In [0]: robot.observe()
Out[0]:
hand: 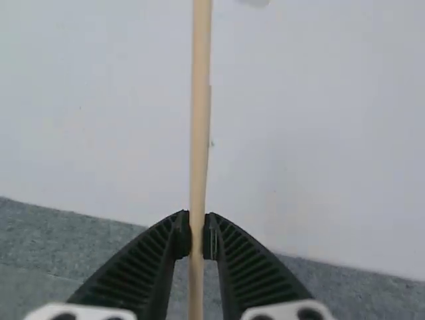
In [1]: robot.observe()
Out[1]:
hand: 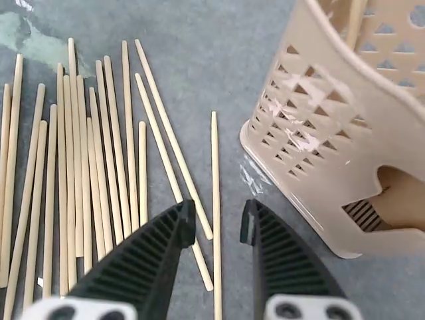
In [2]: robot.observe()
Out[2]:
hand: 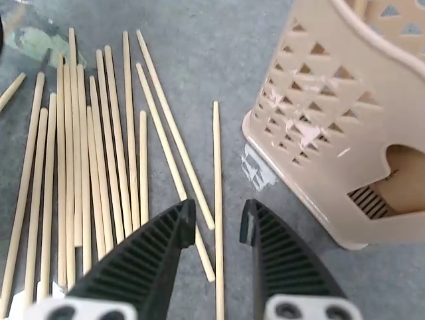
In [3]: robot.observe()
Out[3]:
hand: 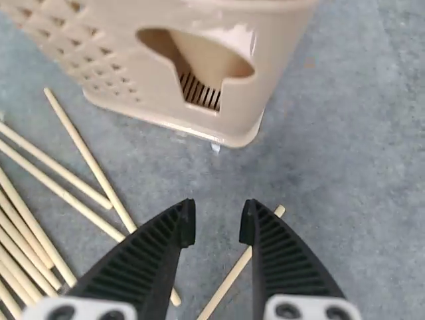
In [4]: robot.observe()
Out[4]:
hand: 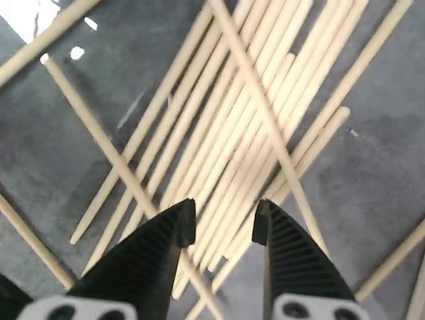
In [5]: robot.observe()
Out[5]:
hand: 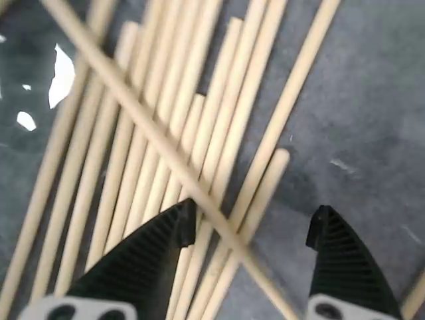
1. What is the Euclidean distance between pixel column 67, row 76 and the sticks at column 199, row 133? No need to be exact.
5 centimetres
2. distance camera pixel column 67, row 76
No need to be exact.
11 centimetres
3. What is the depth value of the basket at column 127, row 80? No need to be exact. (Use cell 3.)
18 centimetres
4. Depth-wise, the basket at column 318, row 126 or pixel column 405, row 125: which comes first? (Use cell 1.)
pixel column 405, row 125
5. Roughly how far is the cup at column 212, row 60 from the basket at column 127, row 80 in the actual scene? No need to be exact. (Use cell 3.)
6 centimetres
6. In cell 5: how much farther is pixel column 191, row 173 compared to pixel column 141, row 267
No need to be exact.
3 centimetres
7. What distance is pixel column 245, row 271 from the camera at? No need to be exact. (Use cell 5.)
14 centimetres
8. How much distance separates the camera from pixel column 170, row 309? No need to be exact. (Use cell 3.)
21 centimetres
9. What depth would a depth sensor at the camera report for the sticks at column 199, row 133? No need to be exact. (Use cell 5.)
12 centimetres
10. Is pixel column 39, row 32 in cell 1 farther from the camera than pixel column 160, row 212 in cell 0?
no
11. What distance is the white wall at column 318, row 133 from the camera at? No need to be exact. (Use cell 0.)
36 centimetres
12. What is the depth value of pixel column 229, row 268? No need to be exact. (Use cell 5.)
14 centimetres
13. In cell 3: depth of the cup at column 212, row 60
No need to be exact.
14 centimetres
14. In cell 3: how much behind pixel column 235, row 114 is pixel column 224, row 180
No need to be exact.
6 centimetres
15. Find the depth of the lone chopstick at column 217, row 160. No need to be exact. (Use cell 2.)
25 centimetres
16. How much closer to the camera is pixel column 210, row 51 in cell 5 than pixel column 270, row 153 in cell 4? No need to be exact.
5 centimetres
